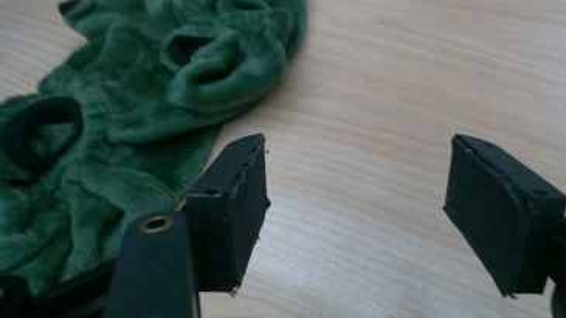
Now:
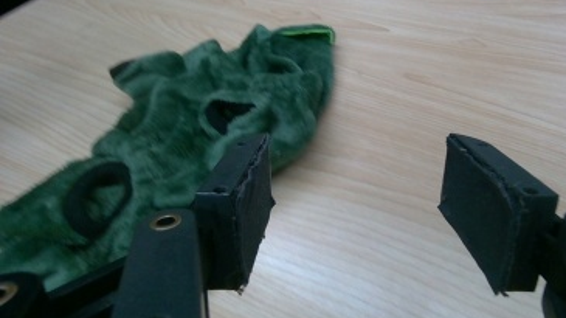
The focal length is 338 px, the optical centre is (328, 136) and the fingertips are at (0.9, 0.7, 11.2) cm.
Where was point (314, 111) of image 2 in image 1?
[284, 46]
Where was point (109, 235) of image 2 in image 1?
[56, 171]
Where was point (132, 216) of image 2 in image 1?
[83, 151]
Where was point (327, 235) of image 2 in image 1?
[297, 170]
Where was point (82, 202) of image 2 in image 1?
[25, 138]
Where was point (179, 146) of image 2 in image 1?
[137, 82]
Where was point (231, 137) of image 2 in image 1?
[194, 67]
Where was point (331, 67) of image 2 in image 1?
[303, 10]
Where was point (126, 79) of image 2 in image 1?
[78, 16]
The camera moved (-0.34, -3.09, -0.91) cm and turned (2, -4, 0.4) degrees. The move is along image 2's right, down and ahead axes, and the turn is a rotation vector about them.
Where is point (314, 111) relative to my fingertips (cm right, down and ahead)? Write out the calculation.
Same point in image 1: (284, 46)
Lens distortion: small
Without the rotation = (284, 46) rotated by (-2, 4, -0.4) degrees = (308, 59)
Parallax in y = 59 − 111 = -52 px
Pixels from centre = 59 − 136 = -77 px
Depth = (focal length × move down − pixels from centre × move ahead) ÷ parallax = (338 × (-3.09) − (-77) × (-0.91)) ÷ (-52) = (-1044.42 − 70.07) ÷ (-52) = -1114.49 ÷ (-52) = 21.4 cm
Right of the camera = (x − centre x) × depth ÷ focal length = (314 − 328) × 21.4 ÷ 338 = -0.9 cm
Down from the camera = (y − centre y) × depth ÷ focal length = (111 − 136) × 21.4 ÷ 338 = -1.6 cm
Offset = (right, down, depth) − fingertips = (-0.9, -1.6, 21.4) − (0.9, 0.7, 11.2) = (-1.8, -2.3, 10.2) cm
Between the fingers? no
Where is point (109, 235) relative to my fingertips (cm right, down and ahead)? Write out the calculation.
Same point in image 1: (56, 171)
Lens distortion: small
Without the rotation = (56, 171) rotated by (-2, 4, -0.4) degrees = (92, 183)
Parallax in y = 183 − 235 = -52 px
Pixels from centre = 183 − 136 = 47 px
Depth = (focal length × move down − pixels from centre × move ahead) ÷ parallax = (338 × (-3.09) − 47 × (-0.91)) ÷ (-52) = (-1044.42 − (-42.77)) ÷ (-52) = -1001.65 ÷ (-52) = 19.3 cm
Right of the camera ≈ -12.7 cm
Down from the camera ≈ 5.7 cm
Offset = (right, down, depth) − fingertips = (-12.7, 5.7, 19.3) − (0.9, 0.7, 11.2) = (-13.6, 5.0, 8.1) cm
Between the fingers? no
